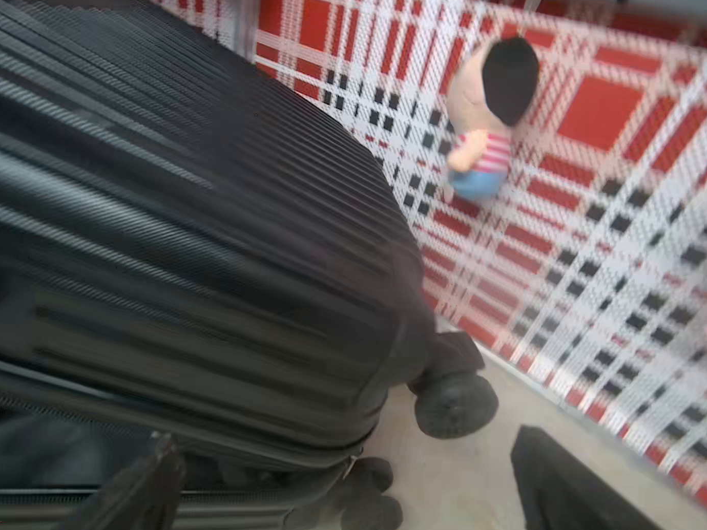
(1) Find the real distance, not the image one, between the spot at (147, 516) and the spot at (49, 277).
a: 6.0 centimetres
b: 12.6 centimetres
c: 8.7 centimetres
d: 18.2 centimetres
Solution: c: 8.7 centimetres
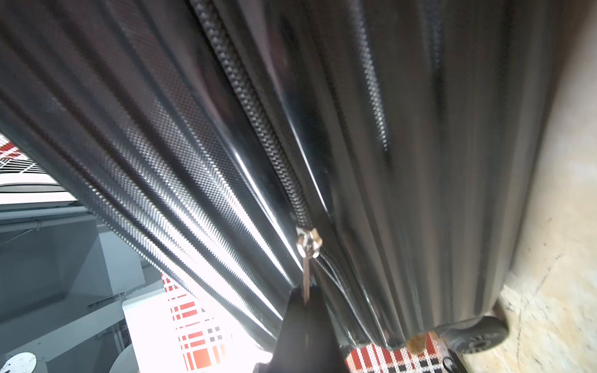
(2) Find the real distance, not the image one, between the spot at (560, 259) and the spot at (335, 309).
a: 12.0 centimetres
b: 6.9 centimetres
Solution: a: 12.0 centimetres
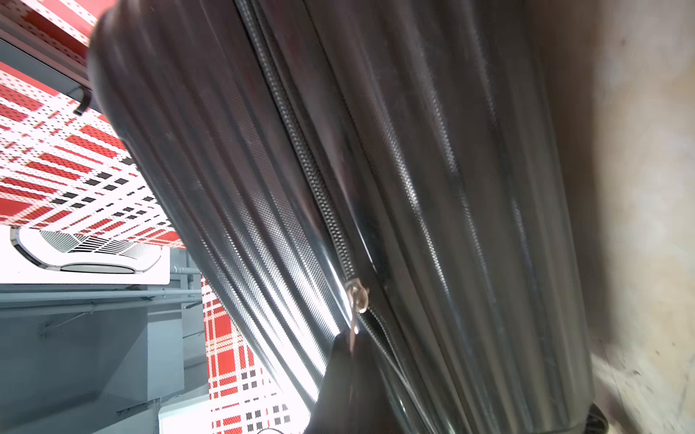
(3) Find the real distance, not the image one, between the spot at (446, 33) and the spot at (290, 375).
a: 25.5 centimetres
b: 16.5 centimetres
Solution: b: 16.5 centimetres
